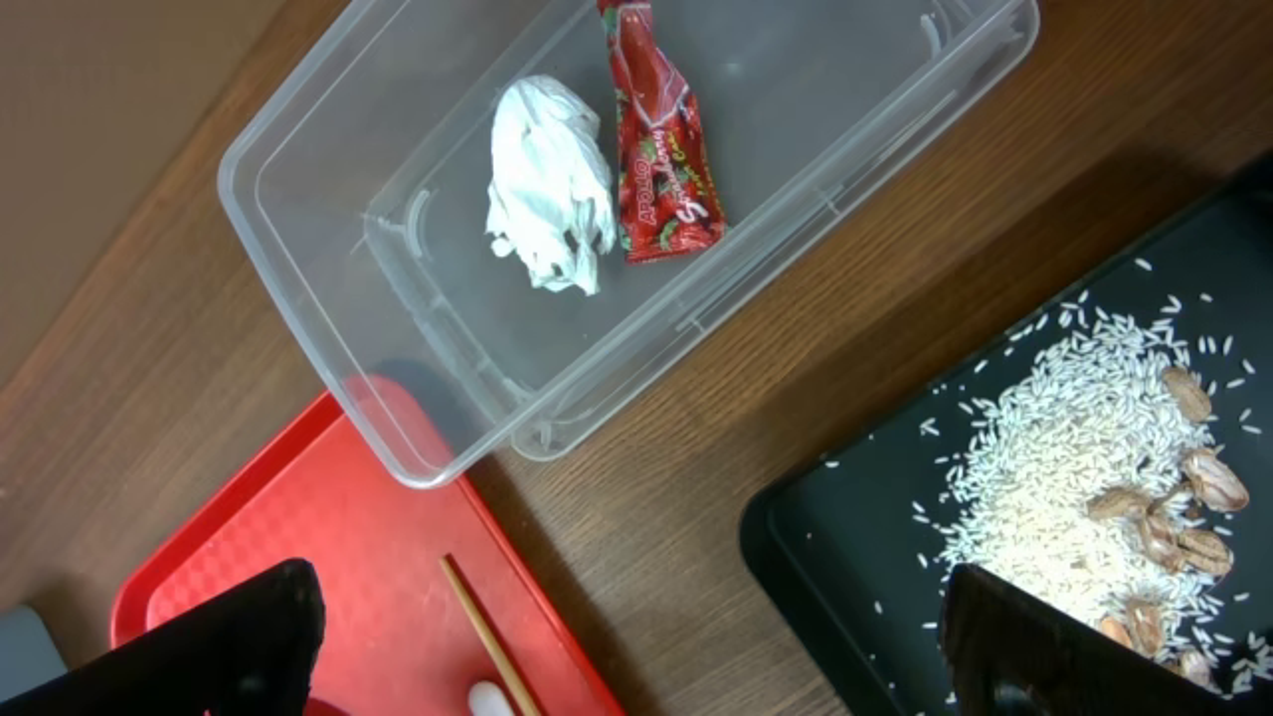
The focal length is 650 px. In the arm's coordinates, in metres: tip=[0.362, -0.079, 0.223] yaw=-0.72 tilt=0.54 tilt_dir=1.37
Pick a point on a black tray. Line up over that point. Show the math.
Black tray: pixel (832, 536)
Spot straight below the gripper: (764, 442)
Offset right in the picture ≈ 0.032 m
Offset up in the picture ≈ -0.042 m
Picture right, in the arm's axes = (cos(yaw), sin(yaw)) = (cos(-0.72), sin(-0.72)) = (0.752, -0.659)
Picture up, in the arm's axes = (-sin(yaw), cos(yaw)) = (0.659, 0.752)
Move = offset right × picture right + offset up × picture up = 0.032 × (0.752, -0.659) + (-0.042) × (0.659, 0.752) = (-0.004, -0.053) m
New position = tip + move = (0.362, -0.079) + (-0.004, -0.053) = (0.358, -0.132) m
Length of the move = √((-0.004)² + (-0.053)²) = 0.053 m
Already lined up (within 0.02 m)? 0.053 ≥ 0.02, so no
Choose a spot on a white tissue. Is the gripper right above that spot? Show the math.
White tissue: pixel (549, 179)
Spot straight below the gripper: (764, 442)
Offset right in the picture ≈ -0.101 m
Offset up in the picture ≈ 0.128 m
Picture right, in the arm's axes = (cos(yaw), sin(yaw)) = (cos(-0.72), sin(-0.72)) = (0.752, -0.659)
Picture up, in the arm's axes = (-sin(yaw), cos(yaw)) = (0.659, 0.752)
Move = offset right × picture right + offset up × picture up = -0.101 × (0.752, -0.659) + 0.128 × (0.659, 0.752) = (0.008, 0.163) m
New position = tip + move = (0.362, -0.079) + (0.008, 0.163) = (0.370, 0.084) m
Length of the move = √(0.008² + 0.163²) = 0.163 m
Lined up (within 0.02 m)? 0.163 ≥ 0.02, so no
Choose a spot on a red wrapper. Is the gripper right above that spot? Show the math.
Red wrapper: pixel (669, 201)
Spot straight below the gripper: (764, 442)
Offset right in the picture ≈ -0.041 m
Offset up in the picture ≈ 0.114 m
Picture right, in the arm's axes = (cos(yaw), sin(yaw)) = (cos(-0.72), sin(-0.72)) = (0.752, -0.659)
Picture up, in the arm's axes = (-sin(yaw), cos(yaw)) = (0.659, 0.752)
Move = offset right × picture right + offset up × picture up = -0.041 × (0.752, -0.659) + 0.114 × (0.659, 0.752) = (0.044, 0.113) m
New position = tip + move = (0.362, -0.079) + (0.044, 0.113) = (0.406, 0.034) m
Length of the move = √(0.044² + 0.113²) = 0.121 m
Lined up (within 0.02 m)? 0.121 ≥ 0.02, so no
